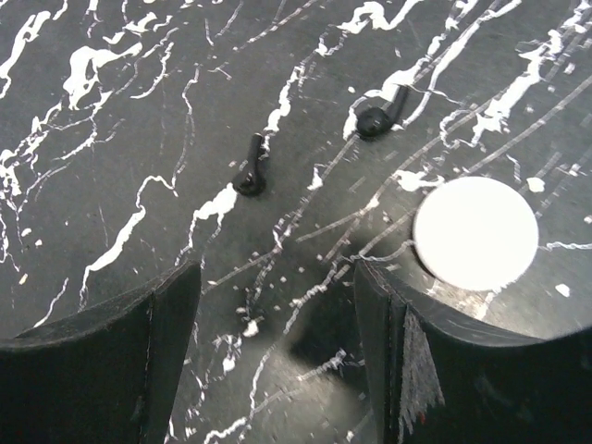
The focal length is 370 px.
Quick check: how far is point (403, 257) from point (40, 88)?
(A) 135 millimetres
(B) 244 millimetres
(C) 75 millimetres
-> B
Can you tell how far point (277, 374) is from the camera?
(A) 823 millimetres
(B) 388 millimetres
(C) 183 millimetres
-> C
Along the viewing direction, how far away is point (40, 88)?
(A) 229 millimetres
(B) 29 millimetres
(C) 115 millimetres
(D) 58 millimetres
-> A
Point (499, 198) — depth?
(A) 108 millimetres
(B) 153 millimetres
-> B
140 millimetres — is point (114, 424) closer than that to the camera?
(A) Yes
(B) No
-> A
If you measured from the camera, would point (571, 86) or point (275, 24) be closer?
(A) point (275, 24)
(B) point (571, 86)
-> B
